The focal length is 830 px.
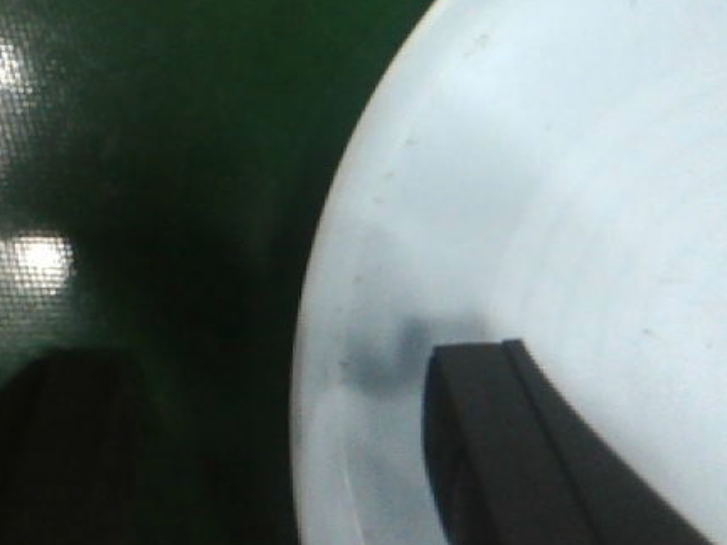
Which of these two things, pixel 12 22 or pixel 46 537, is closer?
pixel 46 537

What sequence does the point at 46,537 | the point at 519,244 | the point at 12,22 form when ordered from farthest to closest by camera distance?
the point at 519,244, the point at 12,22, the point at 46,537

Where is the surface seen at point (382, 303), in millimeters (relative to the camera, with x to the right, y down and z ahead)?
(3, 5, 139)

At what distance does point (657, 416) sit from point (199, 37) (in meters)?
0.105

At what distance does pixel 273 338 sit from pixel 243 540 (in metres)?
0.034

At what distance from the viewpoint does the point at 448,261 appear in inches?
5.62

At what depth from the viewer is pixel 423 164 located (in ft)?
0.457

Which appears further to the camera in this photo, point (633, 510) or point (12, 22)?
point (12, 22)

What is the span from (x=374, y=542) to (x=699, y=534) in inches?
2.79

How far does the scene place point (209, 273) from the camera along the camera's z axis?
138mm

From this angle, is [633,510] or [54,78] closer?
[633,510]

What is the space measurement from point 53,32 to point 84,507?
8.2 cm

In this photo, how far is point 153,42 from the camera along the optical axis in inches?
5.21

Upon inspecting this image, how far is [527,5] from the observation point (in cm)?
14.0

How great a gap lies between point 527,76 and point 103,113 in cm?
7.2

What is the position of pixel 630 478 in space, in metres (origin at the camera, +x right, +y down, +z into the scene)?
(0.026, 0.020, 0.089)

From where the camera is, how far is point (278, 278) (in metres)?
0.141

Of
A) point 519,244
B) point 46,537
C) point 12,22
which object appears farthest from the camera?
point 519,244

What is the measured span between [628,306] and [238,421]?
72 millimetres

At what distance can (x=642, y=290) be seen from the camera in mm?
155

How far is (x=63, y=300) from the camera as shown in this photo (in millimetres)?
132

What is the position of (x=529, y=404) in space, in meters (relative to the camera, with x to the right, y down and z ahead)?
(0.019, 0.015, 0.101)

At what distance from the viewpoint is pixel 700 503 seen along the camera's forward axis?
16.3 cm
